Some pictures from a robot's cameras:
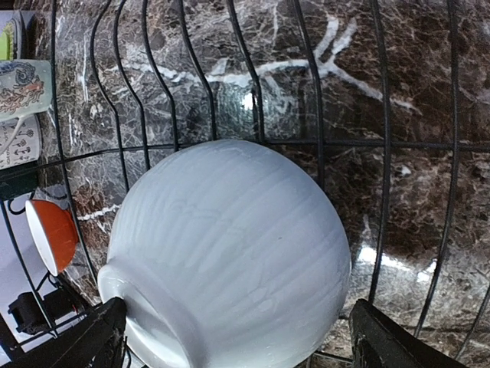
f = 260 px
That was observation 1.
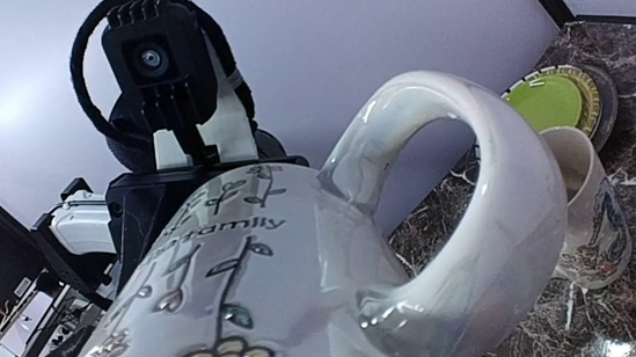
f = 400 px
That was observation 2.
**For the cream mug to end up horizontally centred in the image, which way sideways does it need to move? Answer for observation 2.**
left

